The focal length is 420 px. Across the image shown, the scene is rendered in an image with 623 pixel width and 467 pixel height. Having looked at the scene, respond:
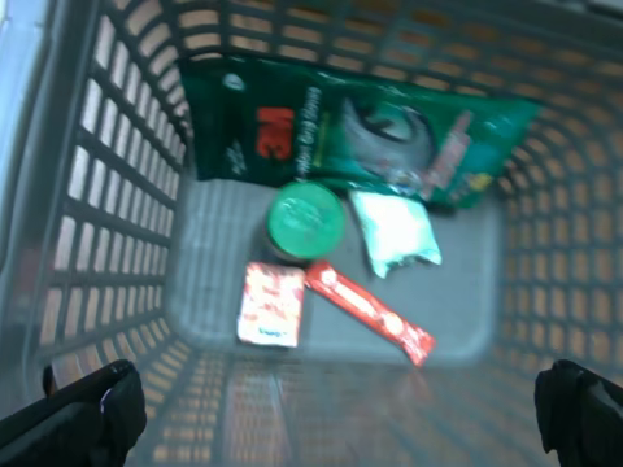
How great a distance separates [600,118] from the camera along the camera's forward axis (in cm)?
32.5

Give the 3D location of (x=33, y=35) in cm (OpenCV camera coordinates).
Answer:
(-11.5, -8.2, 18.4)

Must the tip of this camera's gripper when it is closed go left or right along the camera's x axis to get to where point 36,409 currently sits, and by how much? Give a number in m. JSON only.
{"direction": "left", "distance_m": 0.053}

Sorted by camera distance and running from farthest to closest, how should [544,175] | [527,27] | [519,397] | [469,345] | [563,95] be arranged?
1. [469,345]
2. [544,175]
3. [519,397]
4. [563,95]
5. [527,27]

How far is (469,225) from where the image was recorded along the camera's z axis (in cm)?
47.0

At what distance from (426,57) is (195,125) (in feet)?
0.652

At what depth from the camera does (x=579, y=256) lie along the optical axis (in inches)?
14.17

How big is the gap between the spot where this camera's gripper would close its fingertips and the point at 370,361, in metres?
0.350

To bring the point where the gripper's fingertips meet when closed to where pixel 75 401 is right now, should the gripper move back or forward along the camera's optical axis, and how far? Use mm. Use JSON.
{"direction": "back", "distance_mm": 17}

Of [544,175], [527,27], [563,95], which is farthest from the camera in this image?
[544,175]

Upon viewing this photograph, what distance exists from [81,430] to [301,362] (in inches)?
13.40

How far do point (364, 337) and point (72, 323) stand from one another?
0.912 ft

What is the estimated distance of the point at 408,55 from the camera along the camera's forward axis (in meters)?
0.295

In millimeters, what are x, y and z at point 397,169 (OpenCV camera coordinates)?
(84, -62, 401)

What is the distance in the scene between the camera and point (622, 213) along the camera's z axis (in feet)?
1.057

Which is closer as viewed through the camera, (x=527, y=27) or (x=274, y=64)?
(x=527, y=27)

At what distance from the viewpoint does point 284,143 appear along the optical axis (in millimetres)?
388

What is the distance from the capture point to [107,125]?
0.243 meters

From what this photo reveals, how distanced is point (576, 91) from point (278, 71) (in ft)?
0.755

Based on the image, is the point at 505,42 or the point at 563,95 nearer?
the point at 505,42

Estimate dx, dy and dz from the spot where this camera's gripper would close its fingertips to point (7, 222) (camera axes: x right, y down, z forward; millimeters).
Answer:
(-127, -38, 81)

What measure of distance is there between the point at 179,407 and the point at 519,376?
0.305 meters

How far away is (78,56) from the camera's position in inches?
8.13

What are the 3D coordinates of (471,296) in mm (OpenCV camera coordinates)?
(181, 71, 460)

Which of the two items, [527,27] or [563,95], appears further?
[563,95]

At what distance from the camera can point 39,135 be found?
0.611 feet

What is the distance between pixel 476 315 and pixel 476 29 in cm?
30.9
